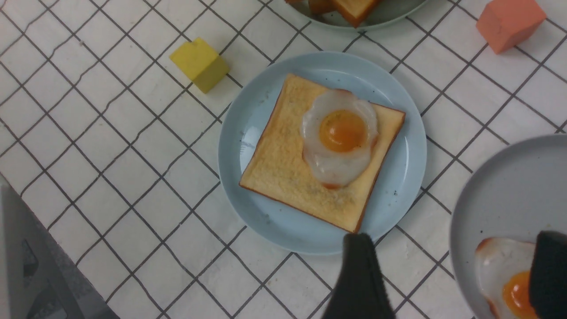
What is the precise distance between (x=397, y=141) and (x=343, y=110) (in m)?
0.06

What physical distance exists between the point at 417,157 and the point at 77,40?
38.2cm

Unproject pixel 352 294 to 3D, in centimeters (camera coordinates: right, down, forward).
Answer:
(1.3, 2.7, 8.4)

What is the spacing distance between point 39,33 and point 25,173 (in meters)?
0.16

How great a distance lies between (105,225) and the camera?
393 mm

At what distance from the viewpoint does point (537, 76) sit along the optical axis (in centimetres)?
36.8

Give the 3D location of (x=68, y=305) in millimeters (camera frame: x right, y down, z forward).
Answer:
(-225, 140, 408)

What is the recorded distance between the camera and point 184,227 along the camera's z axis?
382 millimetres

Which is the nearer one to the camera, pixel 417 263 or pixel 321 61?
pixel 417 263

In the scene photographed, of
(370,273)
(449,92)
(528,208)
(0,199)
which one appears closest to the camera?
(370,273)

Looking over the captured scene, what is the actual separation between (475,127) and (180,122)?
11.12 inches

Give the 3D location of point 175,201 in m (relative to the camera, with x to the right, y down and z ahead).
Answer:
(-0.113, 0.034, 0.389)

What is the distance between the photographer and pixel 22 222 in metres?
0.41

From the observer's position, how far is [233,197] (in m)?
0.37

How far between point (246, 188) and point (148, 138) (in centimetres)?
12.2

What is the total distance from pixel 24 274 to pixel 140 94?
8.35 inches

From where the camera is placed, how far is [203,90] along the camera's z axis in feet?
1.32

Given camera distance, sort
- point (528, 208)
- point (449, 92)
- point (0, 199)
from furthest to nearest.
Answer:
point (0, 199)
point (449, 92)
point (528, 208)

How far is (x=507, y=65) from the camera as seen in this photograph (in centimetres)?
37.4

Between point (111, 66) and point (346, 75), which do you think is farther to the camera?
point (111, 66)

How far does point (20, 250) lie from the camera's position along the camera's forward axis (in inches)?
15.88

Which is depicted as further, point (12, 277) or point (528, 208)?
point (12, 277)

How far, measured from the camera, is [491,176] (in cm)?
34.9
